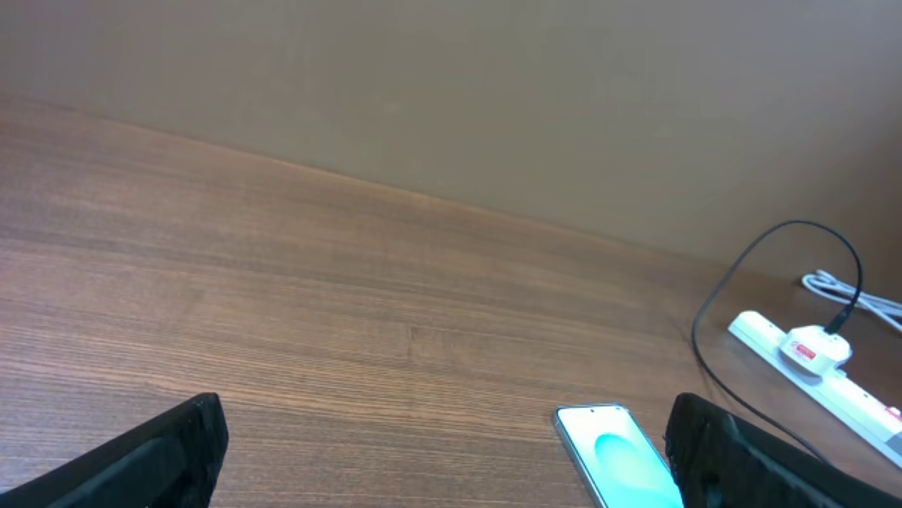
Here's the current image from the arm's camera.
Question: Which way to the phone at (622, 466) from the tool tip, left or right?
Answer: right

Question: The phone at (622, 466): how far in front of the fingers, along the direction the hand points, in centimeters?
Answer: 14.8 cm

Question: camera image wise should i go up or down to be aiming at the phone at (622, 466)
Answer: down

